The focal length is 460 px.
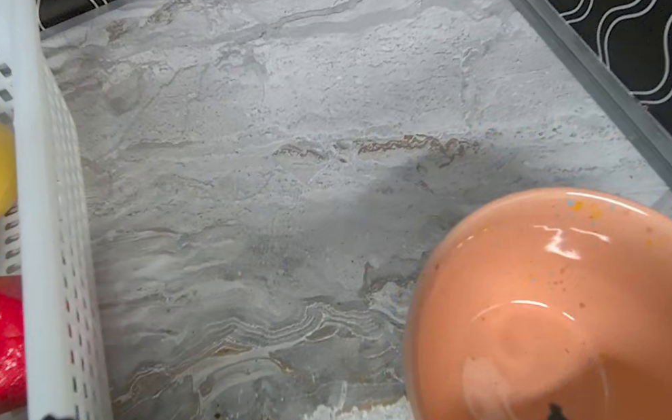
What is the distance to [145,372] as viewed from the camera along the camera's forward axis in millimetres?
241

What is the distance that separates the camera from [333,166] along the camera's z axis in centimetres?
27.9

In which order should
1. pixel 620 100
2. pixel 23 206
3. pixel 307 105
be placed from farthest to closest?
pixel 620 100
pixel 307 105
pixel 23 206

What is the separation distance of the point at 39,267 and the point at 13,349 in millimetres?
69

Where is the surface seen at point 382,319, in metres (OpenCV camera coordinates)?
(0.023, 0.052, 0.242)

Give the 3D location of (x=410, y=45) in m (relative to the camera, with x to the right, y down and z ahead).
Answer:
(0.050, -0.107, 0.311)

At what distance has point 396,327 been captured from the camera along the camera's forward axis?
0.788 ft

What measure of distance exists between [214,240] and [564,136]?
214 millimetres

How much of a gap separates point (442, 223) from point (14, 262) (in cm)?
25.3

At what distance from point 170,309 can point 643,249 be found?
8.78 inches

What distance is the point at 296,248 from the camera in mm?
261

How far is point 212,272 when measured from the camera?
0.850ft

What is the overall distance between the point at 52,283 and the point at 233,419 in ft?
0.38

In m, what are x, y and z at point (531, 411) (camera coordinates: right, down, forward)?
(0.086, 0.084, 0.214)

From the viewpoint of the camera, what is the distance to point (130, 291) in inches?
10.18

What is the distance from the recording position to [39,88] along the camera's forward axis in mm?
186

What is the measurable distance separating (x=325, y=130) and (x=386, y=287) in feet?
0.34

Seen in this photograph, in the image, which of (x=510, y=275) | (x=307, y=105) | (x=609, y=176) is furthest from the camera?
(x=307, y=105)

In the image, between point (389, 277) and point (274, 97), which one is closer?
point (389, 277)

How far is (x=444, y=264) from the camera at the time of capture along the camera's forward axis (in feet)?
0.57

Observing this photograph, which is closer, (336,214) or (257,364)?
(257,364)

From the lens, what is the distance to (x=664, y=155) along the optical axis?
1.075 ft
